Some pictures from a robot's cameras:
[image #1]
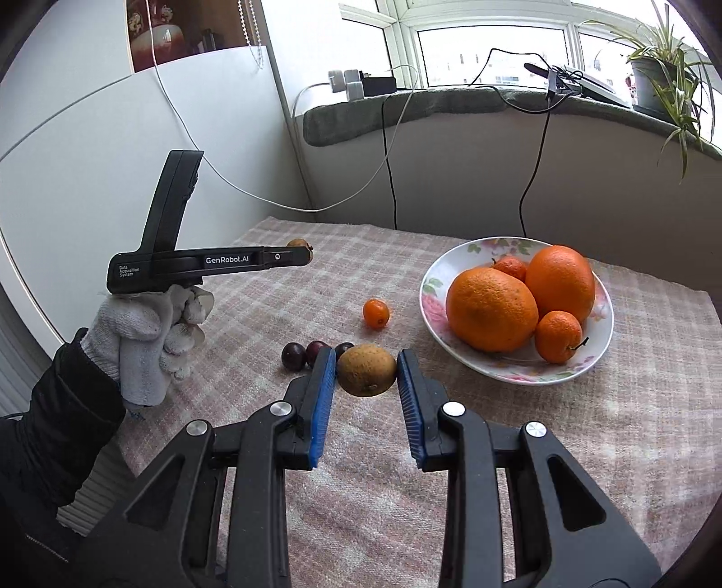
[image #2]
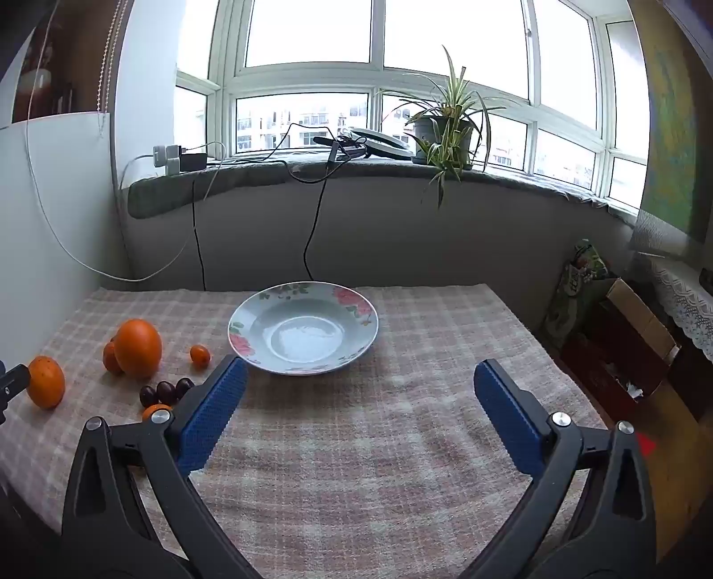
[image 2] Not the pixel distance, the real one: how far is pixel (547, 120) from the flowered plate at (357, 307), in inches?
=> 64.4
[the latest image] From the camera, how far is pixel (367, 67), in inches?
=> 37.9
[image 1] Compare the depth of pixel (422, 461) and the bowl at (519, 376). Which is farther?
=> bowl at (519, 376)
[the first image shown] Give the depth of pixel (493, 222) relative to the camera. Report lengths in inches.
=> 16.9
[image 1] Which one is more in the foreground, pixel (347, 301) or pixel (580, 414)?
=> pixel (580, 414)
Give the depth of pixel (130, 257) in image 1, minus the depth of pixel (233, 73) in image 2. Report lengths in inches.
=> -29.6
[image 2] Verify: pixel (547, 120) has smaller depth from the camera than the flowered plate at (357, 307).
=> Nope
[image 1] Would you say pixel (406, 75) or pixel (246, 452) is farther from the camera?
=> pixel (406, 75)
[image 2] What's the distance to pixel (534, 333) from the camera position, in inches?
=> 29.1
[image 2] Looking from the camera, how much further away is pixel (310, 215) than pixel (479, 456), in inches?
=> 13.0
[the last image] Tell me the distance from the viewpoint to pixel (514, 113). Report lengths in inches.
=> 43.3
